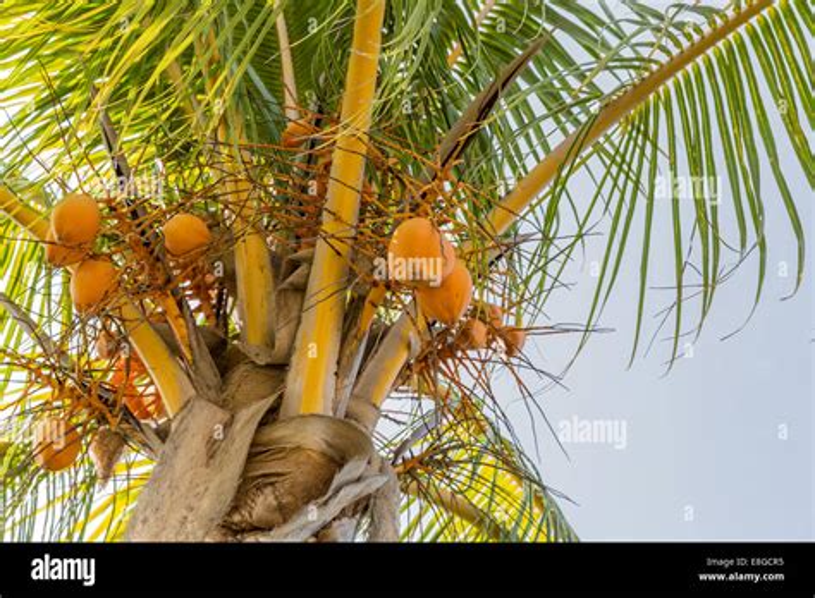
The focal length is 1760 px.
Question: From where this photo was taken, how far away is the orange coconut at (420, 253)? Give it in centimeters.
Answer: Estimated at 472.1 cm.

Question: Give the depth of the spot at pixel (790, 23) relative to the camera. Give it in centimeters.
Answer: It's 587.0 cm away.

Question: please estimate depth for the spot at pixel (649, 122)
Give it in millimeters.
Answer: 6048 mm, roughly.

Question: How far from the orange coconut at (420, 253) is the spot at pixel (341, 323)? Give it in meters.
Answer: It comes to 0.494 m.

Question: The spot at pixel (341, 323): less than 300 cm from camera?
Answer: No.

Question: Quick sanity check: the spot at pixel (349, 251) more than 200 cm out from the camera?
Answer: Yes.

